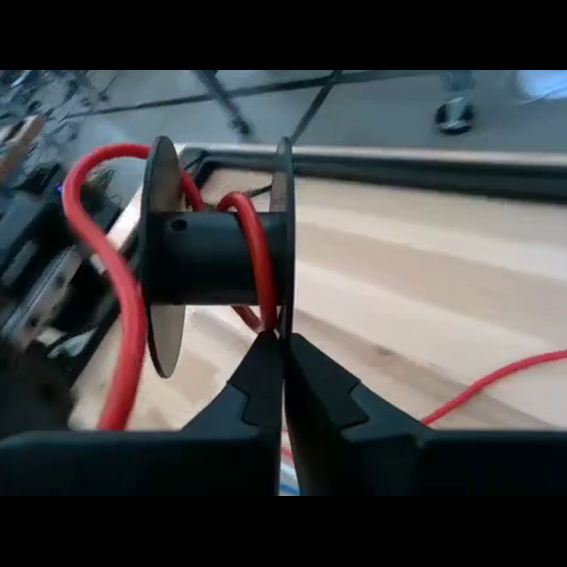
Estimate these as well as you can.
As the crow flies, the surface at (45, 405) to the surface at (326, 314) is 9.7 in.
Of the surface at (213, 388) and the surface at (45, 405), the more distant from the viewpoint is the surface at (213, 388).
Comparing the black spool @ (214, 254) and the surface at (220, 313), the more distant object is the surface at (220, 313).
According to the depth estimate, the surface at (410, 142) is 55.7 in from the camera.
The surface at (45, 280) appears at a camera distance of 5.6 in.
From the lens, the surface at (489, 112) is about 51.0 in away.
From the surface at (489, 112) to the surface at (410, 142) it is 9.8 in.
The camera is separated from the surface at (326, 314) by 13.3 in.
